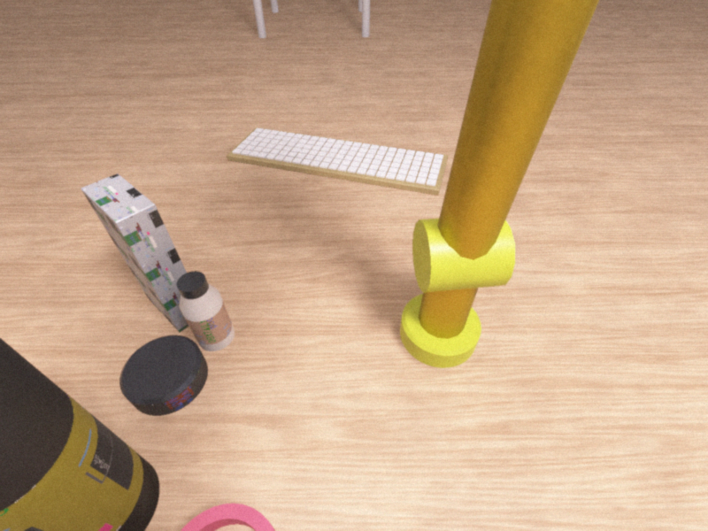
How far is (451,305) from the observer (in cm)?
39.3

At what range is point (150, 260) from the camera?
40.2cm

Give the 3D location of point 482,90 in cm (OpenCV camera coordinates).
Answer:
(8.2, -11.1, 24.0)

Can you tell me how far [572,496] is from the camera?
355 mm

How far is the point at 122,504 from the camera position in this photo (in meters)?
0.301

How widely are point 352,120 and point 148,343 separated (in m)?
0.687

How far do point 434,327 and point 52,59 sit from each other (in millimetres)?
1524

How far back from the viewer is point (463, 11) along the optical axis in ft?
5.417

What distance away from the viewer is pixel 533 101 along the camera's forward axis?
22.9cm

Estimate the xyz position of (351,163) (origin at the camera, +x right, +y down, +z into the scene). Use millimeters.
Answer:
(-4, -200, 741)

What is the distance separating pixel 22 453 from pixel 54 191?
0.666 meters

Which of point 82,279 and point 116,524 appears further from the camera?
point 82,279

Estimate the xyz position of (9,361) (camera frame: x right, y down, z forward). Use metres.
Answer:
(-0.189, 0.053, 0.208)

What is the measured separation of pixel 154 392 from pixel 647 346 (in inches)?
22.66

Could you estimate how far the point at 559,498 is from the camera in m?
0.354

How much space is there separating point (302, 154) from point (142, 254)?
446 mm

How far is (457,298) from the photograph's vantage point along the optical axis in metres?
0.385

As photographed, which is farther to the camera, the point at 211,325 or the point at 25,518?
the point at 211,325

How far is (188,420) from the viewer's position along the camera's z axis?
406 millimetres

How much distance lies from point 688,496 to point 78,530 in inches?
20.39

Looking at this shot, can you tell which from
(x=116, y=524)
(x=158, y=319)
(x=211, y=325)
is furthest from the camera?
(x=158, y=319)

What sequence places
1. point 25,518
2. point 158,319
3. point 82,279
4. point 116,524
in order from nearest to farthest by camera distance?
point 25,518 < point 116,524 < point 158,319 < point 82,279

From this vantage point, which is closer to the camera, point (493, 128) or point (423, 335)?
point (493, 128)
